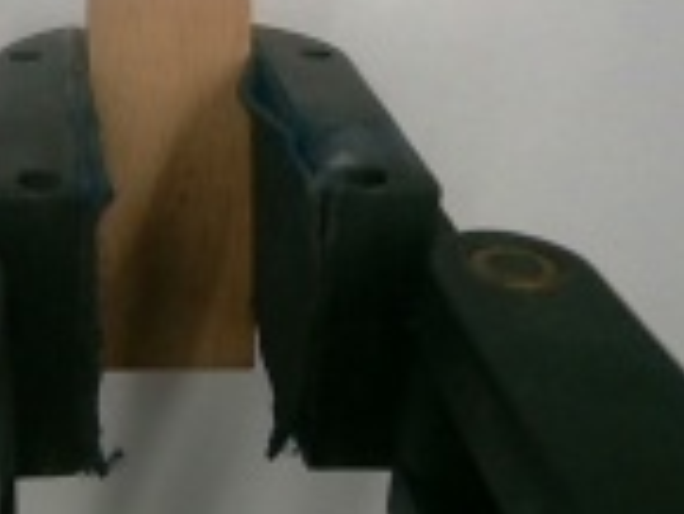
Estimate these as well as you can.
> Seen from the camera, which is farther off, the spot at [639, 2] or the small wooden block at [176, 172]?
spot at [639, 2]
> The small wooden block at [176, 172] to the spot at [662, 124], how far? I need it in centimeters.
6.0
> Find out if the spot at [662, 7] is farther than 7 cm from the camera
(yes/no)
yes
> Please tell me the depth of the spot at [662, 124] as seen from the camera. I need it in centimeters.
12.8
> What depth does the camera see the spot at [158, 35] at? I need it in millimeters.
98
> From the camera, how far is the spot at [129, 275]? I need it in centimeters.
10.1
